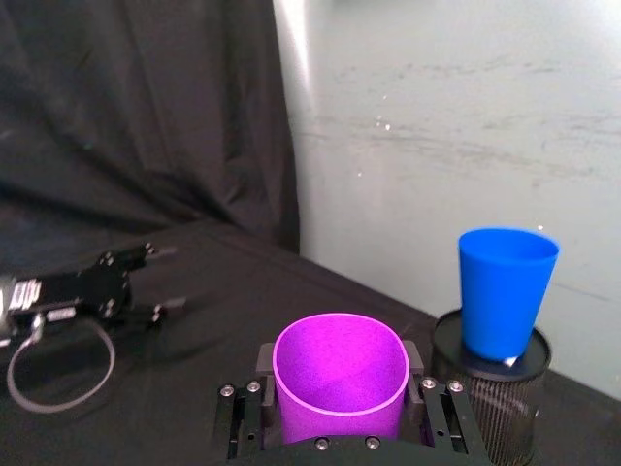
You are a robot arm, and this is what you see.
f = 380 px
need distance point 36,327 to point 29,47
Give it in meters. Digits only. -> 0.515
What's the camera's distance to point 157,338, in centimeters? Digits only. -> 48.2
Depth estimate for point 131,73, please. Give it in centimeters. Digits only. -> 69.0
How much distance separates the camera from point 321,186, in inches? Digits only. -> 40.4
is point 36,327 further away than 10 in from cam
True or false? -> true
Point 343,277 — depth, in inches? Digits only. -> 23.5
